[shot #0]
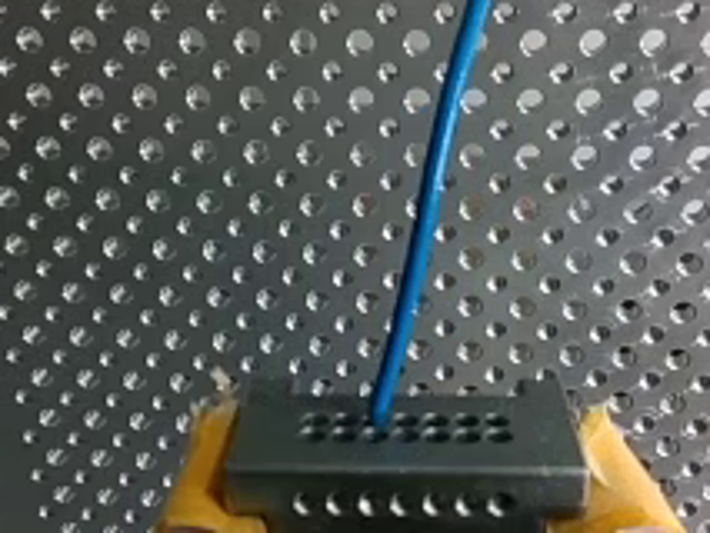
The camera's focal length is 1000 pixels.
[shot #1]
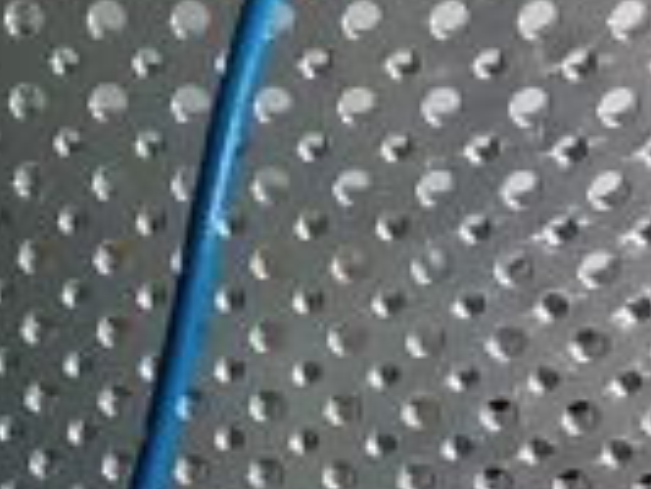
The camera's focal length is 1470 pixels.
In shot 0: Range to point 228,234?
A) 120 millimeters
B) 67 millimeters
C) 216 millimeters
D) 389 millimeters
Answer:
D
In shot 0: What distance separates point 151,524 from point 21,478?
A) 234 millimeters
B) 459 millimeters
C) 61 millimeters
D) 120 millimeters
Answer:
C
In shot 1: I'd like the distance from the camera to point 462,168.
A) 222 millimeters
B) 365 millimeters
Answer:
B
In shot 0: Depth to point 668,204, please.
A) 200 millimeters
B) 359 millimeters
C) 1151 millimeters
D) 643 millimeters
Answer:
B
